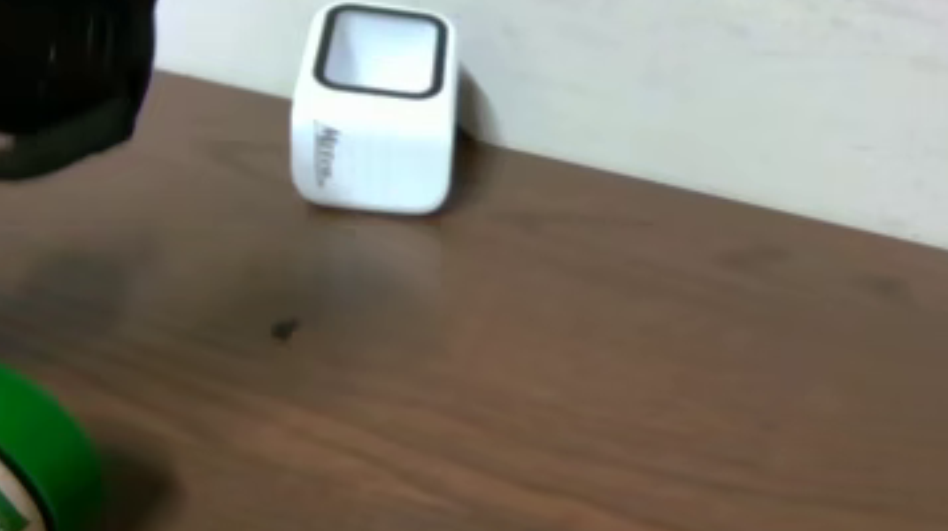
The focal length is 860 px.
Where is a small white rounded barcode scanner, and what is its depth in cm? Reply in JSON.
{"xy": [378, 75], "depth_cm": 49.0}
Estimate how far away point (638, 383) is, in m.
0.398
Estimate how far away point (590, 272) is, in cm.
47.6
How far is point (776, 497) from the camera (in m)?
0.348
